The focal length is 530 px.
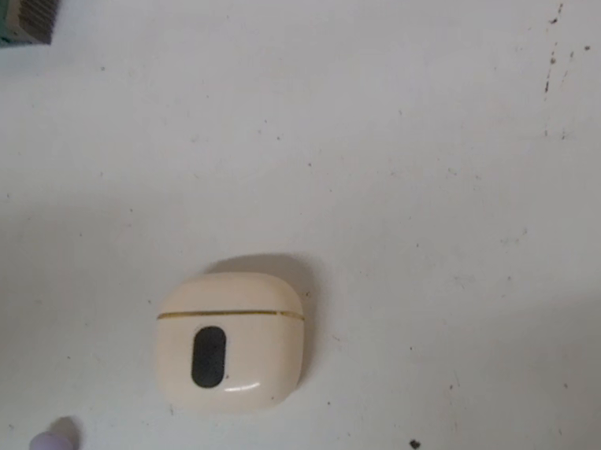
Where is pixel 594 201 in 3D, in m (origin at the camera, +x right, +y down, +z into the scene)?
(0.101, -0.008, 0.170)

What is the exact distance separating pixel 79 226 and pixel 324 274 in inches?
4.57

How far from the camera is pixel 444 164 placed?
0.194m

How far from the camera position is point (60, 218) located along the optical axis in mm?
252

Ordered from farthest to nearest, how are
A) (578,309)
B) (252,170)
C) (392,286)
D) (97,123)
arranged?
(97,123) > (252,170) > (392,286) > (578,309)

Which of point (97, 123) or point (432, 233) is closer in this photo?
point (432, 233)

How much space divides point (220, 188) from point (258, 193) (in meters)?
0.017

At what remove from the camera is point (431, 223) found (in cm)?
18.9

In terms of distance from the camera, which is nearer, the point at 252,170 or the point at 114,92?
the point at 252,170

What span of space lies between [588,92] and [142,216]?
0.597 feet

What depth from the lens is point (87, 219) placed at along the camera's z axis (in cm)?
24.6

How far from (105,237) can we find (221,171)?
5.7 cm

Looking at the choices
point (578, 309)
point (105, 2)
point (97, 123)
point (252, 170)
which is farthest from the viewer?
point (105, 2)

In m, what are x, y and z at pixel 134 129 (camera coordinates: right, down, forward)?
(-0.072, -0.039, 0.254)

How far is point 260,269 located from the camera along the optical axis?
0.208 m

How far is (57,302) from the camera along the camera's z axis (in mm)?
237

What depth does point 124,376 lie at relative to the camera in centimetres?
21.4

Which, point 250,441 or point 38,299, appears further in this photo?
point 38,299

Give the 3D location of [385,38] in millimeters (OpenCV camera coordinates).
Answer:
(37, -70, 222)

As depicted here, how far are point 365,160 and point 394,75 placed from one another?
1.40 inches

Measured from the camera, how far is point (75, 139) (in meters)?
0.265

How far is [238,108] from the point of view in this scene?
0.237m

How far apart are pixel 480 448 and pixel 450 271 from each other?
5.6cm
